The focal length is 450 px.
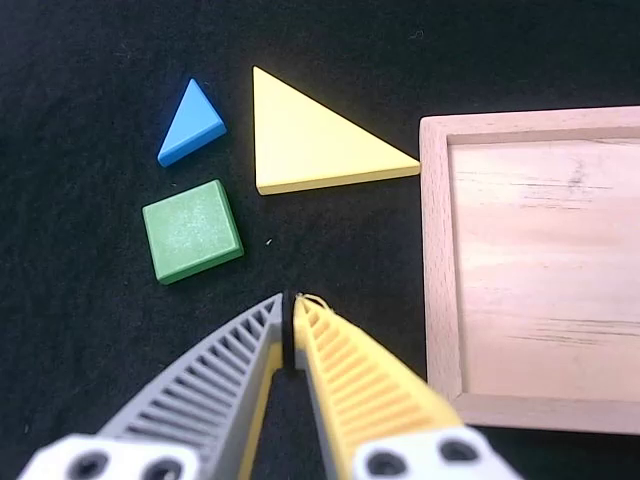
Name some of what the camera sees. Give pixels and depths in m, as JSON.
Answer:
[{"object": "big yellow triangle", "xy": [305, 140], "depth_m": 0.199}, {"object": "green square", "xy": [192, 230], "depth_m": 0.185}, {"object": "small sky-blue triangle", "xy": [192, 122], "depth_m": 0.208}]

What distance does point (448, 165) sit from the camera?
0.612 ft

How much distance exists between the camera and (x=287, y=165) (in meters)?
0.195

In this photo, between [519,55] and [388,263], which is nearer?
[388,263]

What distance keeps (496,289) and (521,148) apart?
6.1 cm

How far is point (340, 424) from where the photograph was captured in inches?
3.34

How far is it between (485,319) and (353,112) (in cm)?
10.5

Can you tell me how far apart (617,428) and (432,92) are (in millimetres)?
144

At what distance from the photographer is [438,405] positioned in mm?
87

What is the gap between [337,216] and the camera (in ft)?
0.609

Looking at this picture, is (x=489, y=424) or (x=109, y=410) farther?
(x=109, y=410)

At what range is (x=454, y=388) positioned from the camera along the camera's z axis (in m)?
0.151

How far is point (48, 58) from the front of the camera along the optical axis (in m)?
0.248

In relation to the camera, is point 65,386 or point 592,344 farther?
point 65,386

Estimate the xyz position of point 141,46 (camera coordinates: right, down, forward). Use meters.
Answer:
(-0.089, -0.099, 0.242)

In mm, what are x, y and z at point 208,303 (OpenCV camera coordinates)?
(-40, 27, 178)

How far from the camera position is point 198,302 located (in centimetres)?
17.9
